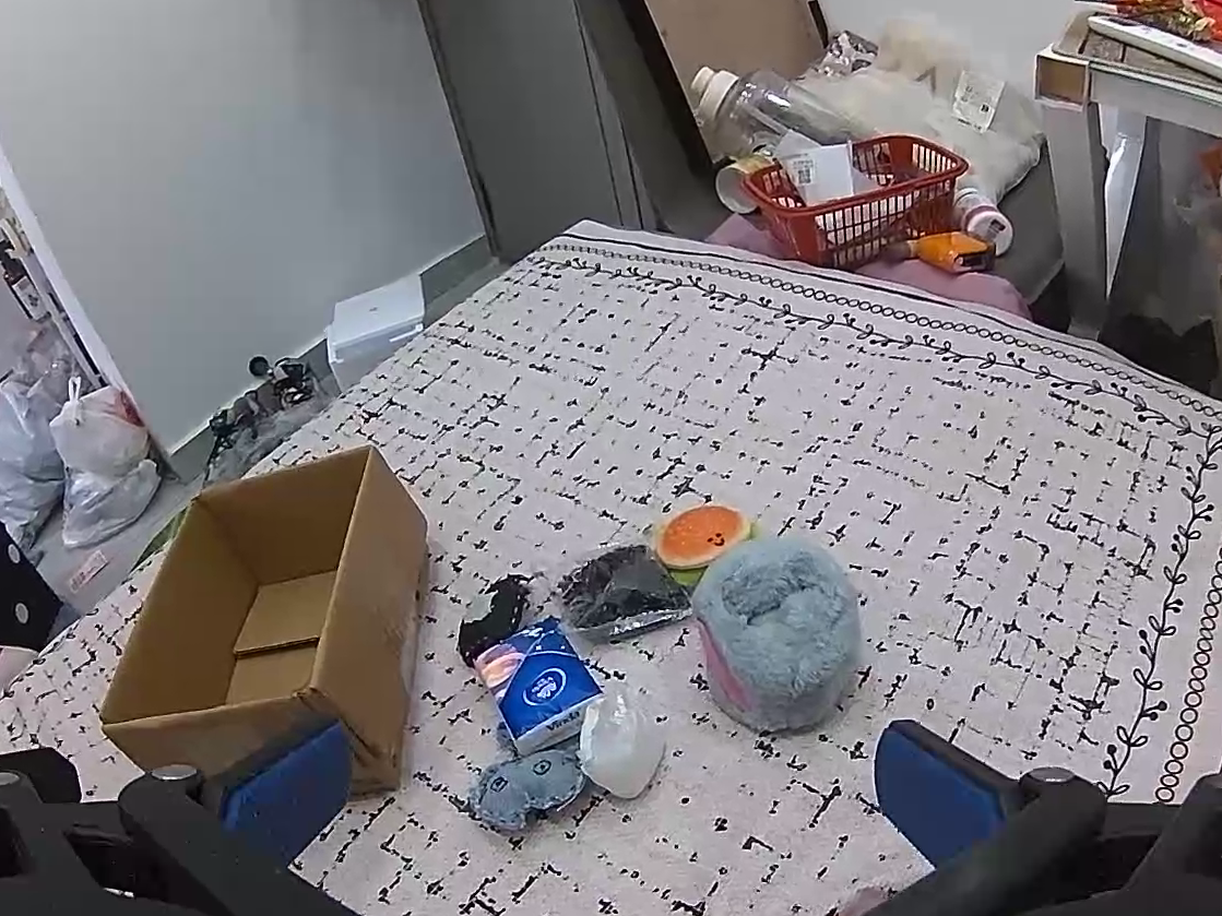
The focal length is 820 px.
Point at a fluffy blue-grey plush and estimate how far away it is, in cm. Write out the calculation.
Position in the image: (776, 633)
Edges: (701, 649), (861, 610)
Apparent span = √((861 − 701)² + (649 − 610)²) = 165 px
True span ≈ 7.6 cm
Depth = focal length × true span ÷ apparent span = 820 × 7.6 ÷ 165 = 37.8 cm
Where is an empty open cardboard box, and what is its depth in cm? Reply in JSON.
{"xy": [272, 628], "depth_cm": 51.9}
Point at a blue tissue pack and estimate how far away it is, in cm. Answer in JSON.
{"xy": [545, 690], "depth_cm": 39.9}
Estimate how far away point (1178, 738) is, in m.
0.319
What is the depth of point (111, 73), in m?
1.046
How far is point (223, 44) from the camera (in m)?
1.169
